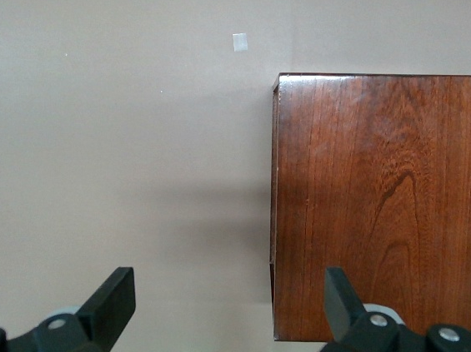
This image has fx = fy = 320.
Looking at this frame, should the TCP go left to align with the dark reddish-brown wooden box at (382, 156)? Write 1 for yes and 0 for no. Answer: 0
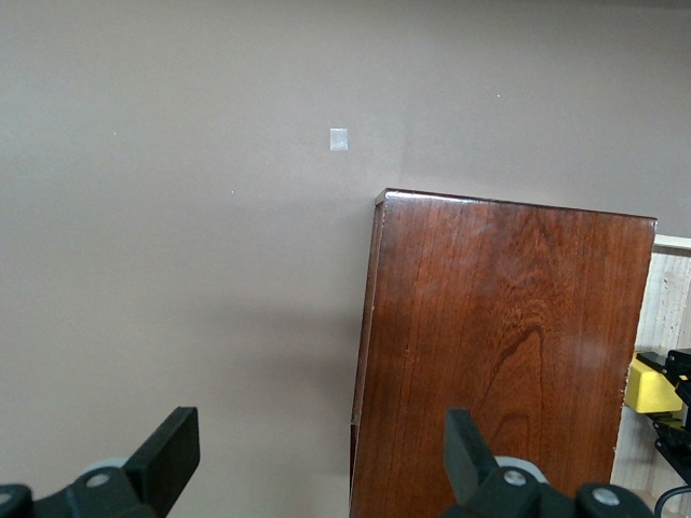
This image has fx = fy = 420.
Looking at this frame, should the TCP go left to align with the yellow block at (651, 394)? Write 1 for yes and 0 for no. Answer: 0
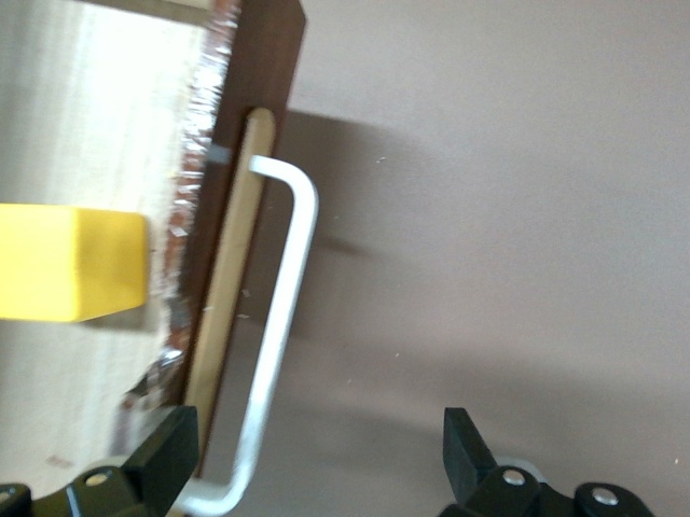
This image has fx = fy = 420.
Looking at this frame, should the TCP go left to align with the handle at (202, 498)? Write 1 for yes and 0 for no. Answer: 1
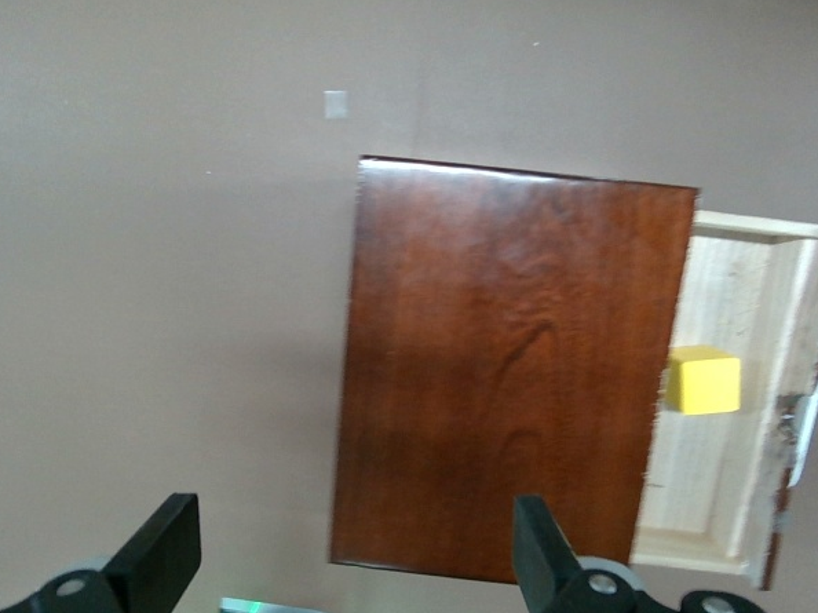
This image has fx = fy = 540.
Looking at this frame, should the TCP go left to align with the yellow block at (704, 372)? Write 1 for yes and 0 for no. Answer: 0
